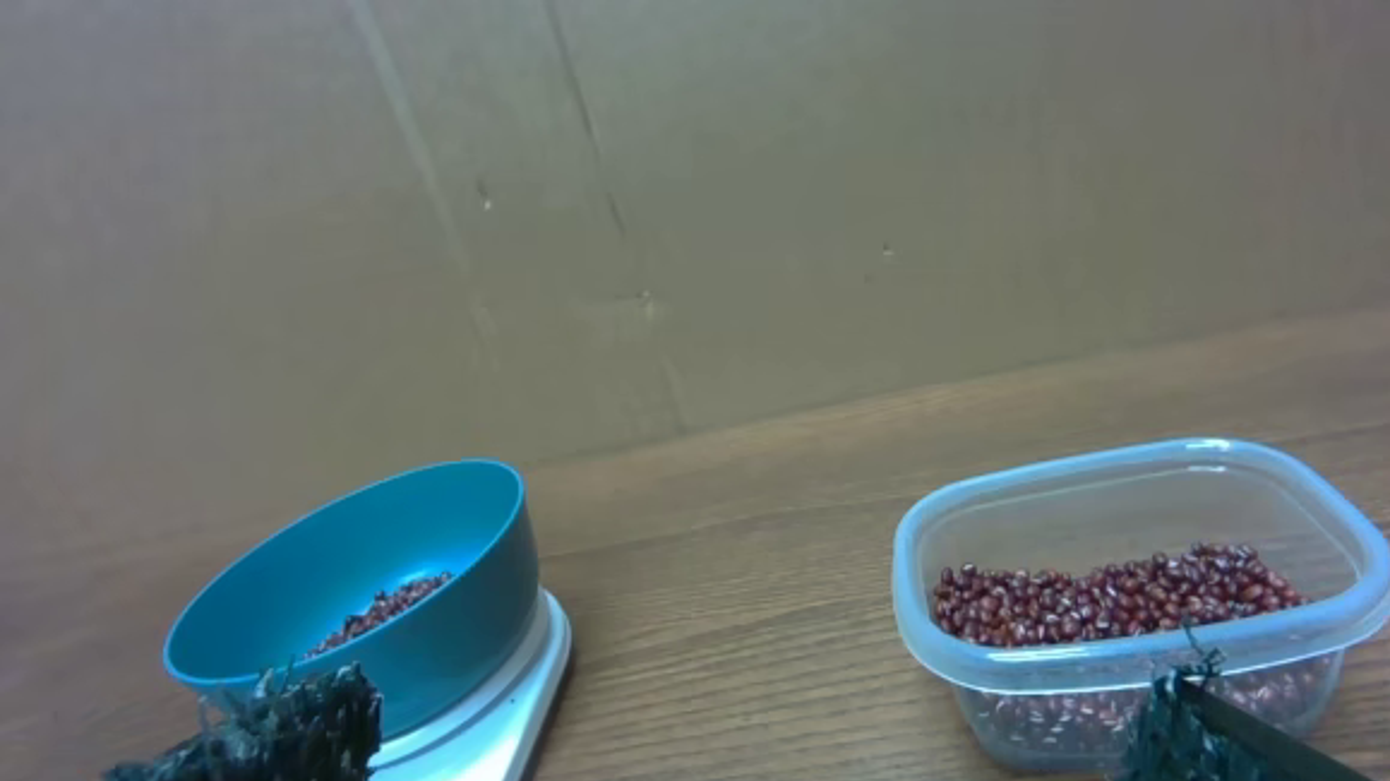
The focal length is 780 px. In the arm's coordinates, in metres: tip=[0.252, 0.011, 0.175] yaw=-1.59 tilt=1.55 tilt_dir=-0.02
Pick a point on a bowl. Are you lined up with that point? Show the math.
Bowl: at (428, 525)
Spot straight below the gripper: below the picture
Error right in the picture ≈ -0.231 m
Error up in the picture ≈ 0.309 m
Picture right, in the arm's axes = (cos(yaw), sin(yaw)) = (cos(-1.59), sin(-1.59)) = (-0.019, -1.000)
Picture up, in the arm's axes = (-sin(yaw), cos(yaw)) = (1.000, -0.019)
Move = error right · picture right + error up · picture up = -0.231 · (-0.019, -1.000) + 0.309 · (1.000, -0.019) = (0.313, 0.225) m
Goal = tip + move = (0.252, 0.011) + (0.313, 0.225) = (0.565, 0.236) m
Length of the move = √(0.313² + 0.225²) = 0.385 m
Lined up (within 0.02 m)? 0.385 ≥ 0.02, so no
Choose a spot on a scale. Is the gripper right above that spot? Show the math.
Scale: at (457, 767)
Spot straight below the gripper: below the picture
Error right in the picture ≈ -0.181 m
Error up in the picture ≈ 0.170 m
Picture right, in the arm's axes = (cos(yaw), sin(yaw)) = (cos(-1.59), sin(-1.59)) = (-0.019, -1.000)
Picture up, in the arm's axes = (-sin(yaw), cos(yaw)) = (1.000, -0.019)
Move = error right · picture right + error up · picture up = -0.181 · (-0.019, -1.000) + 0.170 · (1.000, -0.019) = (0.173, 0.178) m
Goal = tip + move = (0.252, 0.011) + (0.173, 0.178) = (0.425, 0.189) m
Length of the move = √(0.173² + 0.178²) = 0.248 m
Lined up (within 0.02 m)? 0.248 ≥ 0.02, so no
